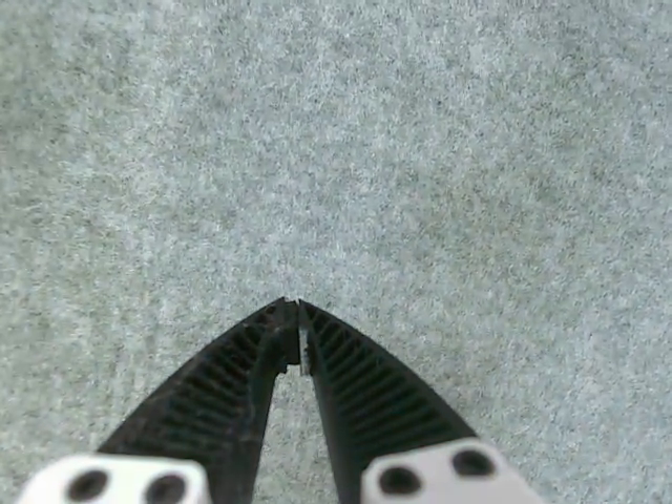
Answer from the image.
### Estimate how far from the lens the spot at pixel <594, 311> is. (Unit: mm) Reply in plain English.
It's roughly 238 mm from the lens.

### Need depth of the spot at pixel <386, 415> from the camera. (Unit: mm) Reply in plain English.
90 mm from the camera.

### Has the spot at pixel <392, 64> got more than 400 mm of space between it and the camera?
no

### Looking at this photo, what's the depth of the spot at pixel <197, 71>? (Unit: mm) Reply in plain English.
Roughly 187 mm from the viewpoint.

### Looking at this photo, is the spot at pixel <244, 44> or the spot at pixel <631, 436> farther from where the picture was taken? Reply in plain English.
The spot at pixel <631, 436> sits farther back.

### In this picture, how far from the camera is the spot at pixel <102, 101>? (Unit: mm) Reply in plain English.
Depth: 182 mm.

